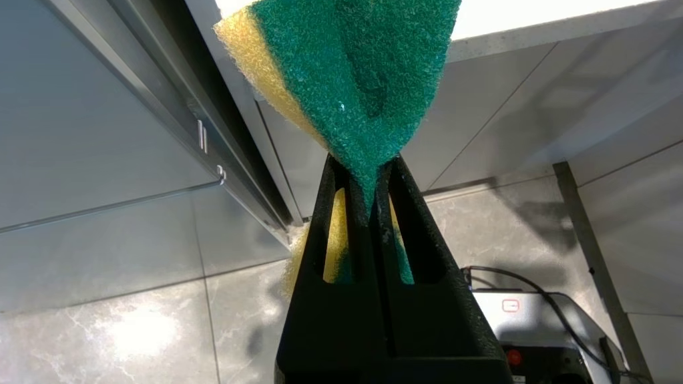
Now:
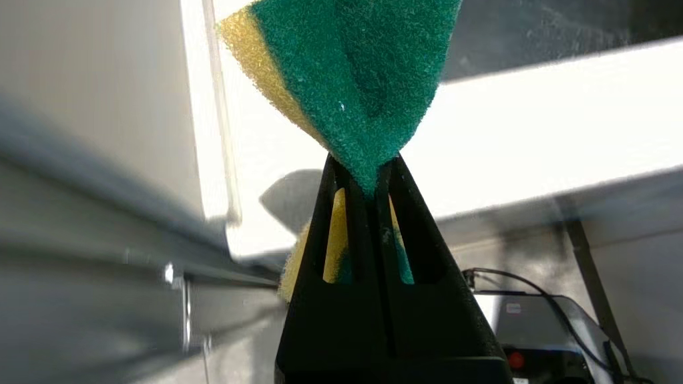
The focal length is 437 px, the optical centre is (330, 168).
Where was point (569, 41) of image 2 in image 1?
out of view
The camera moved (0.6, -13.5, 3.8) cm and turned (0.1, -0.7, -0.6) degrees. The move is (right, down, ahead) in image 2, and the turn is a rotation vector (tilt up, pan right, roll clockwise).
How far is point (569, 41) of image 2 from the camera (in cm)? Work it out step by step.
Match in image 1: out of view, so can't triangulate
Depth by eye: about 62.2 cm
